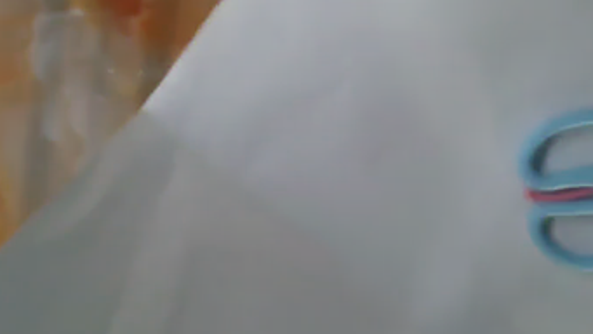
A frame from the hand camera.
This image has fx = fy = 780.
Operator: Depth to the spot at [193, 202], please.
Robot: roughly 29.5 centimeters
Operator: What's the range from the camera to the spot at [157, 101]?
Robot: roughly 28.8 centimeters
Operator: Please estimate how far the spot at [228, 324] lies from the spot at [157, 101].
Robot: roughly 9.0 centimeters
Operator: Tell me how far into the scene the spot at [228, 324] sits, measured from the camera.
Robot: roughly 30.5 centimeters
Operator: Quick check: how far is the spot at [193, 202] from the spot at [173, 220]?
Robot: roughly 1.1 centimeters
Operator: How far from the camera would you say the spot at [489, 124] is?
Robot: roughly 27.0 centimeters
Operator: Less than 50 centimeters from the camera: is that where the spot at [246, 228] is? (yes/no)
Robot: yes
